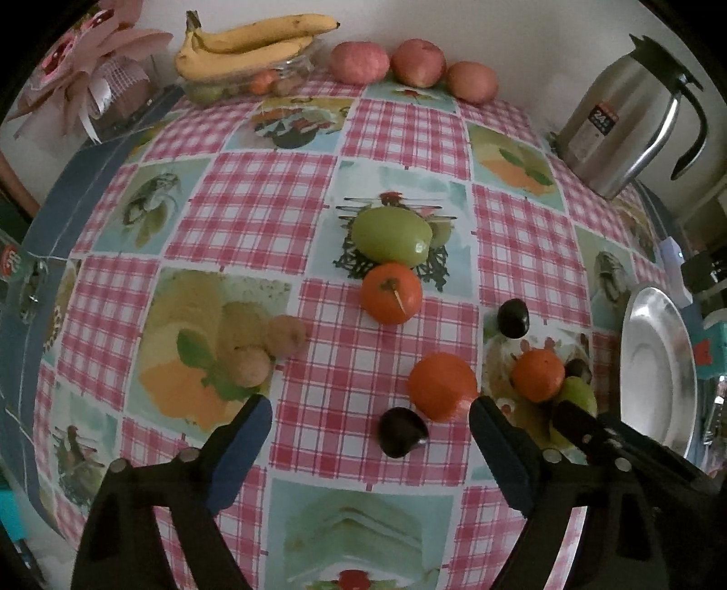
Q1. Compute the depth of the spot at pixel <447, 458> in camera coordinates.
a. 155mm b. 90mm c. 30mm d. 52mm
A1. a

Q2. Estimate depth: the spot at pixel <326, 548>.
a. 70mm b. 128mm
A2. b

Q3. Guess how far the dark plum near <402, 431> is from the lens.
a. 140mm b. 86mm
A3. a

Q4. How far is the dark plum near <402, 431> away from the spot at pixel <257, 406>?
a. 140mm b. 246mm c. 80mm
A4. c

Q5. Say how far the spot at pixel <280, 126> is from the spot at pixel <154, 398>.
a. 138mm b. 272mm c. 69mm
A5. b

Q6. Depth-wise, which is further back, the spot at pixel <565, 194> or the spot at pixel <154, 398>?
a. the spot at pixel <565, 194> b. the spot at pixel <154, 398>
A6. a

